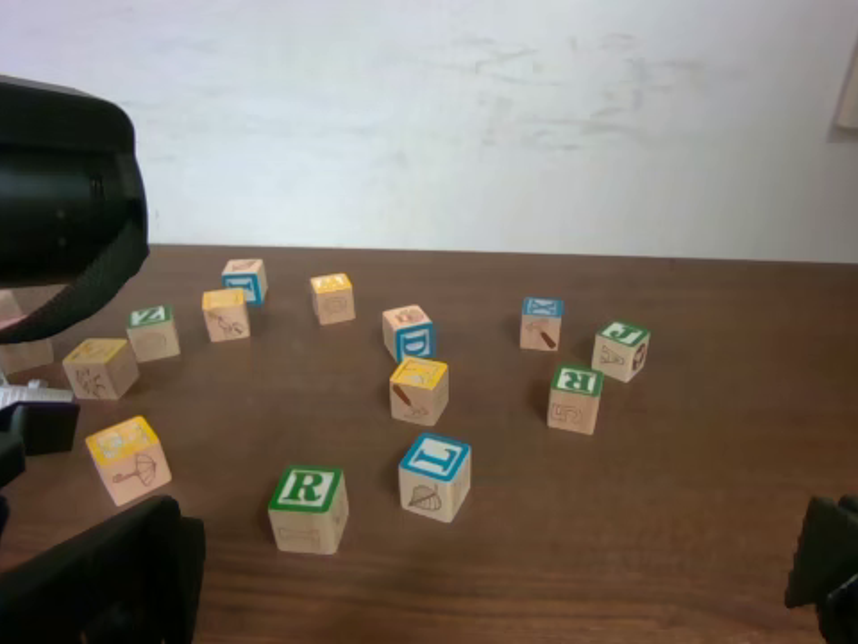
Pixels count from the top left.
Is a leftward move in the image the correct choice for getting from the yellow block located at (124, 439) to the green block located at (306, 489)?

No

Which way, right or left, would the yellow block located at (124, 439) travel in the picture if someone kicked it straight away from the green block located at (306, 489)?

Left

